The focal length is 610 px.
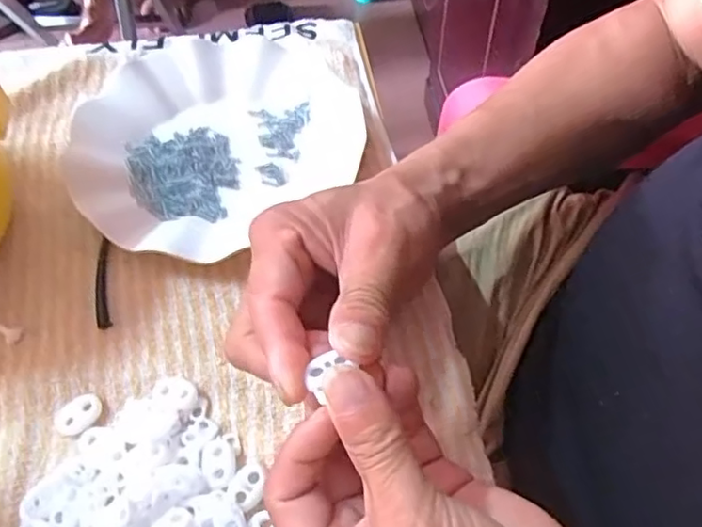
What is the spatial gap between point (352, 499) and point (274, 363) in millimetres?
66

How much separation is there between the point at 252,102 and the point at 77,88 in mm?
130

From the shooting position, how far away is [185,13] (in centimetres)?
133.4

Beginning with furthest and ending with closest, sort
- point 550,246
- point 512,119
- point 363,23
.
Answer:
1. point 363,23
2. point 550,246
3. point 512,119

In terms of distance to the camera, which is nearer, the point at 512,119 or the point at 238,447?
the point at 238,447

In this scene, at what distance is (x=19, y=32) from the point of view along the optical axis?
1.206m

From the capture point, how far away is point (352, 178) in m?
0.372

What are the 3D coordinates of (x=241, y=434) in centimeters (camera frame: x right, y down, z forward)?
(-5.4, 8.4, 30.1)

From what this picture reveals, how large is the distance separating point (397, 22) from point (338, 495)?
1296mm

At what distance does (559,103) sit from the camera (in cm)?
34.8

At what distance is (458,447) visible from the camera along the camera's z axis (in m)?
0.296

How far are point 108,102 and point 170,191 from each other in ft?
0.274

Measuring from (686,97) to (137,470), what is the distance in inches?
14.65

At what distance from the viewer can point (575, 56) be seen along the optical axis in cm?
36.0

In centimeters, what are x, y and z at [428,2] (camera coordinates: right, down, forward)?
(14.2, -47.9, 112.4)

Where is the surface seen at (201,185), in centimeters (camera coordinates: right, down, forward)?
(-9.3, -4.8, 38.2)

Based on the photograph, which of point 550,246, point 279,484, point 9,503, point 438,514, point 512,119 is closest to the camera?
point 438,514

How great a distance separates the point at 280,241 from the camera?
0.259 metres

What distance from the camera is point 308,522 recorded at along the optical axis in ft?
0.741

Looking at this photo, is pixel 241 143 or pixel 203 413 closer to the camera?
pixel 203 413

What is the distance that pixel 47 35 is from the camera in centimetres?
120.2

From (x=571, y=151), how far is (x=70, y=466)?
31.1 cm

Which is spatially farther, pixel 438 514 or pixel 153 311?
pixel 153 311
